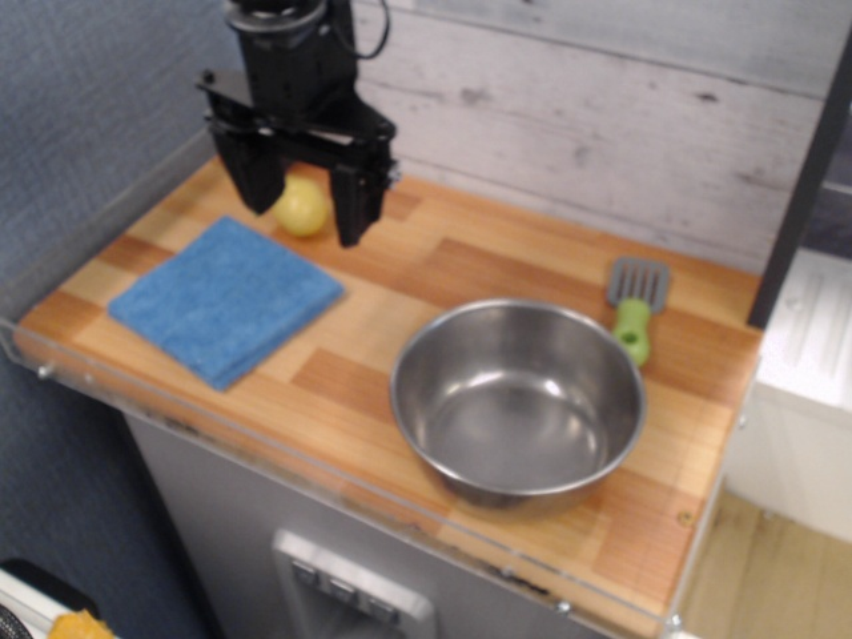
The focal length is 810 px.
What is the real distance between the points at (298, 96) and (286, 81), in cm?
0.8
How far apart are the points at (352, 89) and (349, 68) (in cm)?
0.9
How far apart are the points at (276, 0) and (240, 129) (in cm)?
8.2
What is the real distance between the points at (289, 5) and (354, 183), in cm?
7.8
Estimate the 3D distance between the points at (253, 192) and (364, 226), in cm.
6.4
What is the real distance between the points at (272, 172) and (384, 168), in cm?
8.0
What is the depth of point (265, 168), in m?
0.403
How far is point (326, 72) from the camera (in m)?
0.349
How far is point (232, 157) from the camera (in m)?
0.385
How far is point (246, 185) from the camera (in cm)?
39.6
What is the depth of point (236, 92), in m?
0.368
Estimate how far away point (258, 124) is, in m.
0.382
